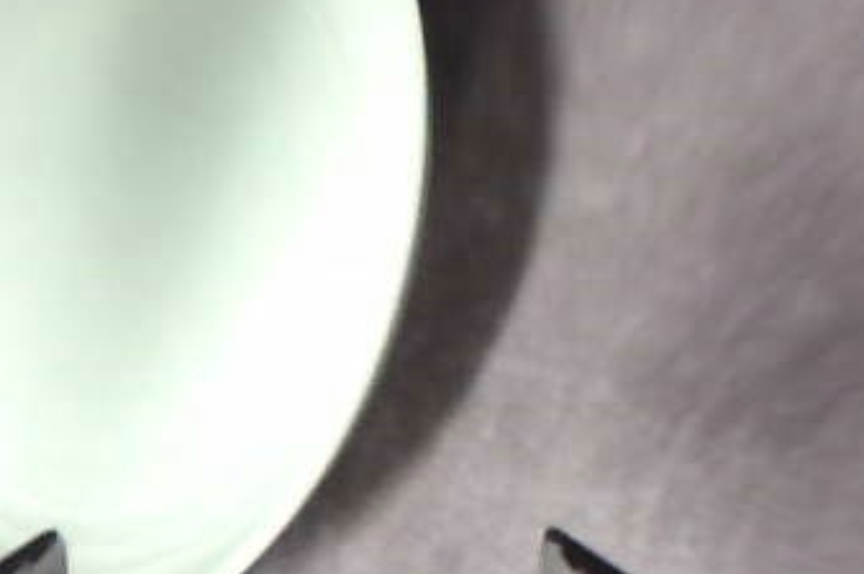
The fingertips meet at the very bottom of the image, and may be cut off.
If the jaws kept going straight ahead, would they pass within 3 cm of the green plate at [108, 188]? No
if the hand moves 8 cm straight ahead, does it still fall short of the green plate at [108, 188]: Yes
